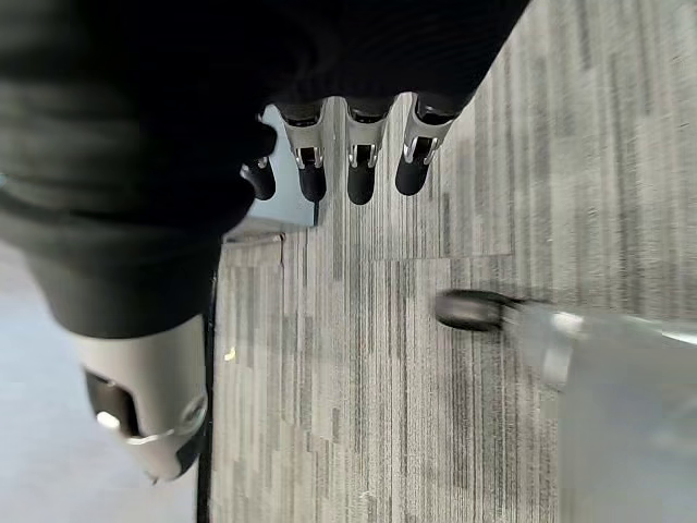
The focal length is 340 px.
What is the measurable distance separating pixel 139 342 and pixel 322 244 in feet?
2.69

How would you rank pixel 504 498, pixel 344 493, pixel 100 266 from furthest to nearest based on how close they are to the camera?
1. pixel 344 493
2. pixel 504 498
3. pixel 100 266

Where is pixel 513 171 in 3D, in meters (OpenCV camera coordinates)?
(0.317, -0.186, 0.600)

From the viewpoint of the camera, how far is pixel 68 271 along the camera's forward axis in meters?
0.06

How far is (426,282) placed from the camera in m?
0.71

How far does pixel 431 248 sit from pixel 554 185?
23.0cm

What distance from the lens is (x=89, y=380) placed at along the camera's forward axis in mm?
71

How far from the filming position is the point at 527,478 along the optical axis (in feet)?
1.97

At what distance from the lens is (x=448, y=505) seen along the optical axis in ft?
2.28

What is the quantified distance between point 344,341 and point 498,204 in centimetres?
45.6

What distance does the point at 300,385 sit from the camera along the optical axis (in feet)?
3.12

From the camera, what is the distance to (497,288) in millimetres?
622

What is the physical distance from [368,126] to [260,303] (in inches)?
37.50

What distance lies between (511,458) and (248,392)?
30.11 inches

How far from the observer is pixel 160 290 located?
63mm

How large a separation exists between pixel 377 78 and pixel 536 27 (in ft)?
2.33

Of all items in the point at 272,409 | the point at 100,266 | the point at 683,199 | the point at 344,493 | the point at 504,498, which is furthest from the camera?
the point at 272,409

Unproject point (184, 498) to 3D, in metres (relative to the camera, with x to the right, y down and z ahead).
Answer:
(-0.485, 0.725, 1.128)

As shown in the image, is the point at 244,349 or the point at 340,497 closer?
the point at 340,497

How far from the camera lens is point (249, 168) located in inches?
5.54

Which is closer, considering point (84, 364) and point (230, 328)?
point (84, 364)

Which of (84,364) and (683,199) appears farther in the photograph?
(683,199)

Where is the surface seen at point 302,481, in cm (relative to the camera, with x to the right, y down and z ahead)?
(-8.3, 56.9, 96.2)
